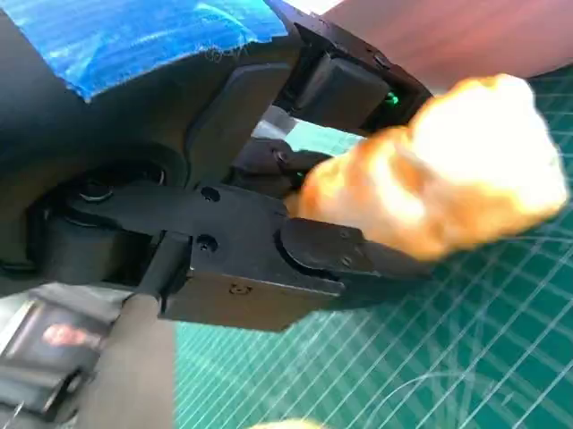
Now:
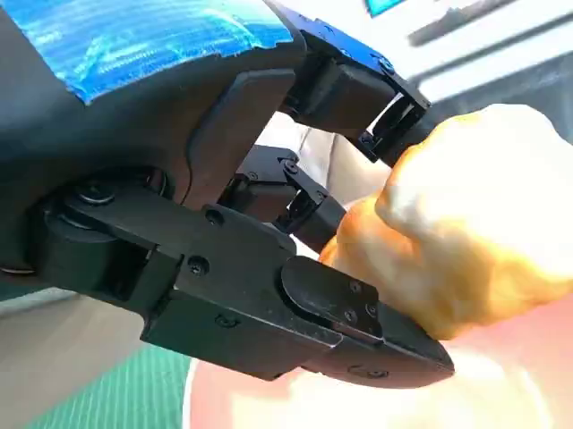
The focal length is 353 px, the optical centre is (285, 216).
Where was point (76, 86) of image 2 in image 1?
moved
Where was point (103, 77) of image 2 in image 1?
moved
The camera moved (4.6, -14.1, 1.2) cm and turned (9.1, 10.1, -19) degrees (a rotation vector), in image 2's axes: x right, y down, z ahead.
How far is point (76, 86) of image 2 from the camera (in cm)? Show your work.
In image 1: it moved, so can't triangulate
Depth ≈ 4.9 cm
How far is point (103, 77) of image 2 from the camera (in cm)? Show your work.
In image 1: it moved, so can't triangulate
Depth ≈ 5.0 cm
